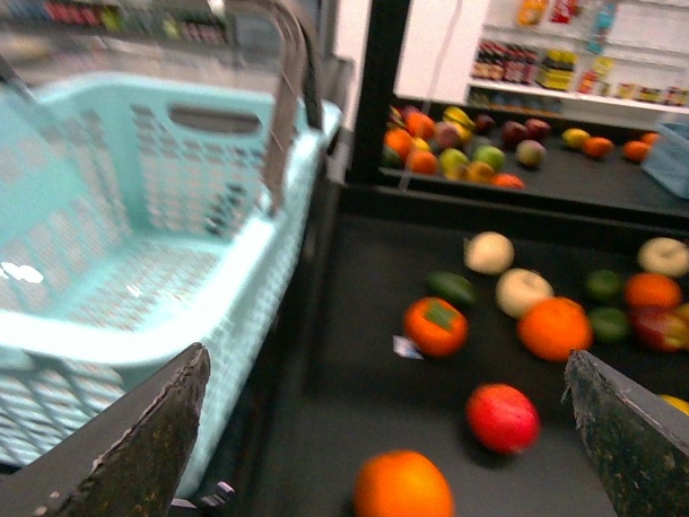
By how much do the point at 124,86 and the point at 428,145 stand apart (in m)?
1.101

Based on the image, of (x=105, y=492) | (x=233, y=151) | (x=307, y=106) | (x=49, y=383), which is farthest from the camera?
(x=233, y=151)

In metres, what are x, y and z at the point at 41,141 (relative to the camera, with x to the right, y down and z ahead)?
(-0.271, -0.104, 0.401)

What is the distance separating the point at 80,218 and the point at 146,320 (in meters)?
0.125

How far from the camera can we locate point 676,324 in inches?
28.48

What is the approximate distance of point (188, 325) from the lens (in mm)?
184

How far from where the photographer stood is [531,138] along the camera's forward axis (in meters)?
1.575

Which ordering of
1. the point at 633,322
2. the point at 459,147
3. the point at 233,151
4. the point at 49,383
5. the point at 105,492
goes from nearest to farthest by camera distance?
the point at 105,492
the point at 49,383
the point at 233,151
the point at 633,322
the point at 459,147

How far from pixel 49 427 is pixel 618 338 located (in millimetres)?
776

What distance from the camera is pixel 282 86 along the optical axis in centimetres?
25.6

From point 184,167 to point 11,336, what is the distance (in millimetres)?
375

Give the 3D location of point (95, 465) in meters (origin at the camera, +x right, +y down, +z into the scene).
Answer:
(-0.035, 0.029, 0.063)

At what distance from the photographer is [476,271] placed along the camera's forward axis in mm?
869

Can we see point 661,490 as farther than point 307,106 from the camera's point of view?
No

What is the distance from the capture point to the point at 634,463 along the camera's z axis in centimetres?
7.9

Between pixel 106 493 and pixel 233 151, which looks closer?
pixel 106 493

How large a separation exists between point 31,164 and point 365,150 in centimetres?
67.4

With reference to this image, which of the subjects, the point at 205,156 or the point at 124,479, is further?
the point at 205,156

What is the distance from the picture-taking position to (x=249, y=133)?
496 mm

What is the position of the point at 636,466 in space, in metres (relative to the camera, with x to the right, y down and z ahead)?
(0.052, 0.037, 0.079)

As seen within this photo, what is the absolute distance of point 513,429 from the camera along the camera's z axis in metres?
0.511

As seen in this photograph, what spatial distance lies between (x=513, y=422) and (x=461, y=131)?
3.700 ft

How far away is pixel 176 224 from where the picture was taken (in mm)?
574
